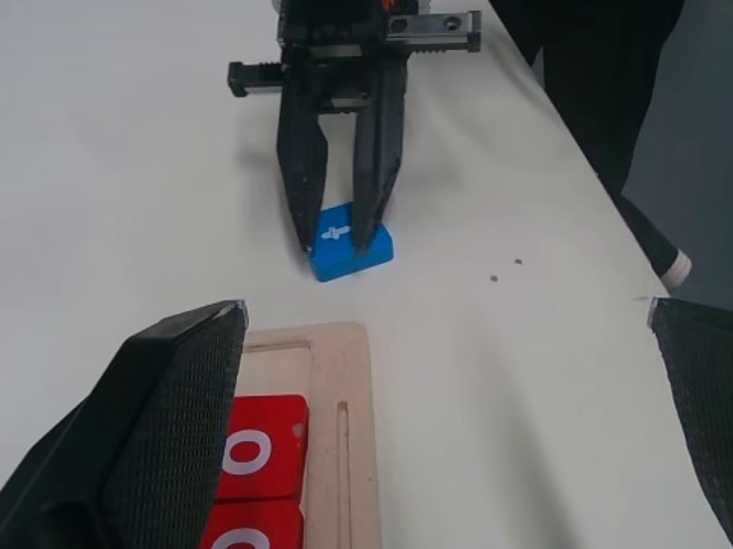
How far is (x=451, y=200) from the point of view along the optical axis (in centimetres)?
25.3

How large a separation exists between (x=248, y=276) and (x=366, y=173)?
0.201ft

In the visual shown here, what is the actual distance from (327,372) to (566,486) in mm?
78

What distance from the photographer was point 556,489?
0.158 m

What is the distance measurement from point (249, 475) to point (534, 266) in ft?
0.411

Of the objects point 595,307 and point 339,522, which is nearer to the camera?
point 339,522

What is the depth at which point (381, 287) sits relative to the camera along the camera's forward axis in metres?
0.221

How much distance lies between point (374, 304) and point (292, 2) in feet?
0.379

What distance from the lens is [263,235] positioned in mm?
250

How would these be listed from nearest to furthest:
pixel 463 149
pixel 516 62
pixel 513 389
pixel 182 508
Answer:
pixel 182 508 → pixel 513 389 → pixel 463 149 → pixel 516 62

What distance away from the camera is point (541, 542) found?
14.9cm

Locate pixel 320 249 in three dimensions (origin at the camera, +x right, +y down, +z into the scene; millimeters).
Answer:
(-17, -9, 225)

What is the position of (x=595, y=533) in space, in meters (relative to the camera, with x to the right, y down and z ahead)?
(0.059, 0.066, 0.149)

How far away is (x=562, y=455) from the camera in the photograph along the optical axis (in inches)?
6.49

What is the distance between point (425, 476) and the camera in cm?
16.6

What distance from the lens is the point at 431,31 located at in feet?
0.711

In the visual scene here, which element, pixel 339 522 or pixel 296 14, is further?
pixel 296 14

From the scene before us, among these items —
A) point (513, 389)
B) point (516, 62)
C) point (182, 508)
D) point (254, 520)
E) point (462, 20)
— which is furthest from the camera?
point (516, 62)

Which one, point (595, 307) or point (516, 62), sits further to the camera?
point (516, 62)

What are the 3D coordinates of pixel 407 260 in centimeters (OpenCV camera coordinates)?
(1.6, -0.5, 22.9)

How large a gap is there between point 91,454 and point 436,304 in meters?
0.158

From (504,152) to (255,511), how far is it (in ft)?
0.635

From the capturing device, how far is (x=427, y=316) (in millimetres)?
208
